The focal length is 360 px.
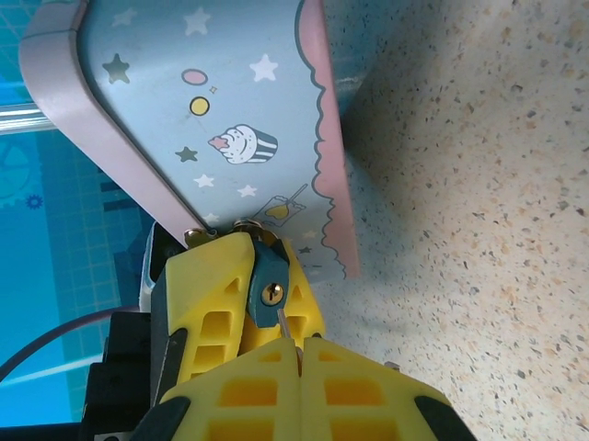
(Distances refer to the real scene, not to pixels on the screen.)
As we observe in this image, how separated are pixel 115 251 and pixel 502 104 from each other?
74.5 centimetres

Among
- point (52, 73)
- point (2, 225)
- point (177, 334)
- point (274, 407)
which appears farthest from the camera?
point (2, 225)

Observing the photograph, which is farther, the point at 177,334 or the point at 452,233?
the point at 452,233

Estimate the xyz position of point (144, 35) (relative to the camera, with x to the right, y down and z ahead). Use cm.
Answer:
(-3.6, -4.5, 8.5)

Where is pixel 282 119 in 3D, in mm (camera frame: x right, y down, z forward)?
(-4, -30, 103)

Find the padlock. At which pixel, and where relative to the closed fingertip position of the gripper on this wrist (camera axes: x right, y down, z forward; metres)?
[265,287], offset (-0.012, -0.013, 0.032)

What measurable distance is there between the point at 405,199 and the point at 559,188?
0.297 ft

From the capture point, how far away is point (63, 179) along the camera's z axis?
2.397ft

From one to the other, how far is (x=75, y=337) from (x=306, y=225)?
710 mm

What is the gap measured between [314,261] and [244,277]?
4.7 cm

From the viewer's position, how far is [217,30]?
0.084 meters

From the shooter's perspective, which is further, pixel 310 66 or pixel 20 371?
pixel 20 371

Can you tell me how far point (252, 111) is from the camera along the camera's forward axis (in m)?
0.100

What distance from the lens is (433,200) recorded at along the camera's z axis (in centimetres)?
17.7

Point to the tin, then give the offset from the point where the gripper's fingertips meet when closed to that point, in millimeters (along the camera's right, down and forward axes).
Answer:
(212, 110), offset (-24, -66, 6)

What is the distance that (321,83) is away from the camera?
0.095m

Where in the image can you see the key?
(283, 323)

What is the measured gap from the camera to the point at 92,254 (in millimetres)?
712

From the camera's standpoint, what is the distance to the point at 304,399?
0.063 metres

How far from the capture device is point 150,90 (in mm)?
92
